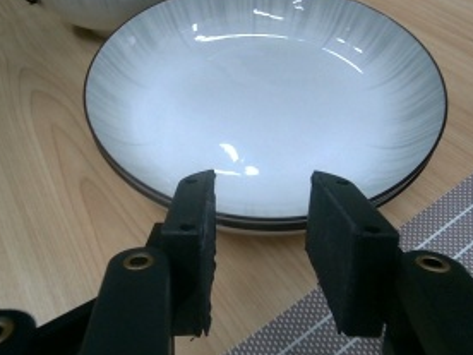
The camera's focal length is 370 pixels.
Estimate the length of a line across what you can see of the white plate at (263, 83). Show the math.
True size ≈ 16.8 cm
Edges: (86, 108), (446, 108)
Size in the image = 446 − 86 = 360 px
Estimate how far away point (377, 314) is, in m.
0.077
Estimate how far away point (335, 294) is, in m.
0.083
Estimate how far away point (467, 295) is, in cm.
6.0
